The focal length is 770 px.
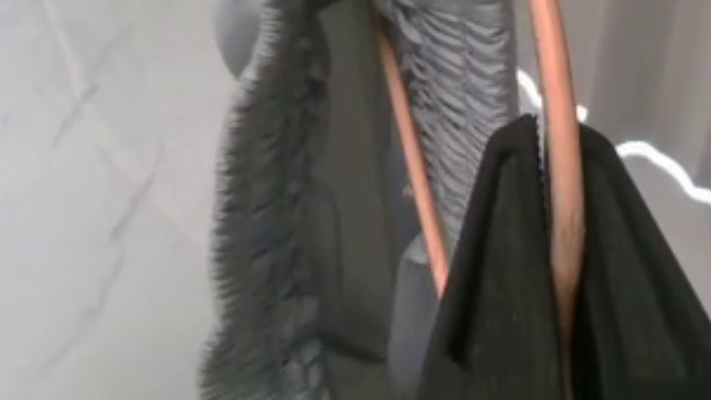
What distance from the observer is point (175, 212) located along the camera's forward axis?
1573 mm

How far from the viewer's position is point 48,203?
1587 millimetres

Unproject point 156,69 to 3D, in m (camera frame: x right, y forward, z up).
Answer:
(-0.474, 1.934, 0.321)

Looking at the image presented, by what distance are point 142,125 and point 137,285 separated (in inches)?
18.98

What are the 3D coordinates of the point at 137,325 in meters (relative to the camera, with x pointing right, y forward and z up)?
(-0.356, 1.357, -0.209)

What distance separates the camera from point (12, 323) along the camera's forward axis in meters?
1.37

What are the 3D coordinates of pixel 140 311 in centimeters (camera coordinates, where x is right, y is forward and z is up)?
(-35.8, 137.9, -18.8)

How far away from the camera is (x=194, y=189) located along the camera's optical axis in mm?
1626

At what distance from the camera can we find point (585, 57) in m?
1.49

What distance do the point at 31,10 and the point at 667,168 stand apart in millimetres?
1673

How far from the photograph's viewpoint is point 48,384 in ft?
4.20

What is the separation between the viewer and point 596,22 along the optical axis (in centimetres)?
141.8

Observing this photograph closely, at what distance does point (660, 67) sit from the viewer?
1425 millimetres

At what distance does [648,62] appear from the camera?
1.43 m
